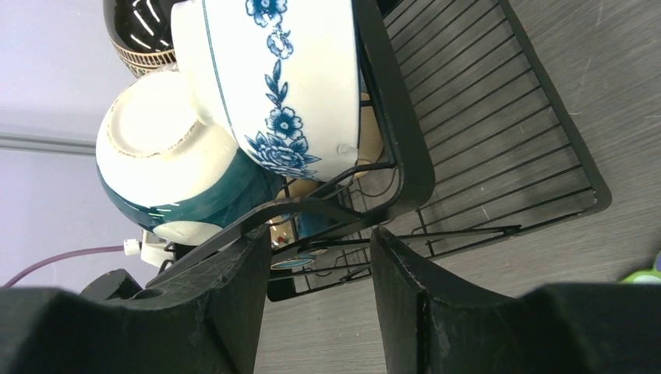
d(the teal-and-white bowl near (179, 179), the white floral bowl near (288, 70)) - 0.100 m
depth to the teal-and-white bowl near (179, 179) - 0.170 m
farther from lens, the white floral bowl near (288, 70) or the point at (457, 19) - the point at (457, 19)
